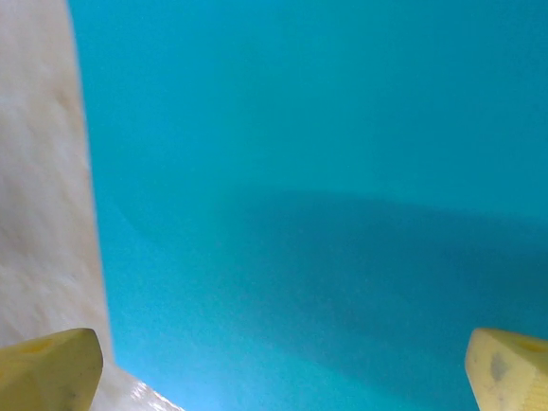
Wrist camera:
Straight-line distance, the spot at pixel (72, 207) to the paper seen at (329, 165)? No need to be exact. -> 15 centimeters
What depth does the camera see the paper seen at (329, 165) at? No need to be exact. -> 11 centimeters
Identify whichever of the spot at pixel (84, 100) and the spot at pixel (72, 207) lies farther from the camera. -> the spot at pixel (72, 207)
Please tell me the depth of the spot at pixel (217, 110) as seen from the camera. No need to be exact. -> 13 centimeters
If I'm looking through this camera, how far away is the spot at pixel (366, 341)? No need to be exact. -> 12 centimeters
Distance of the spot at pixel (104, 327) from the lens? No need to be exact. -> 21 centimeters
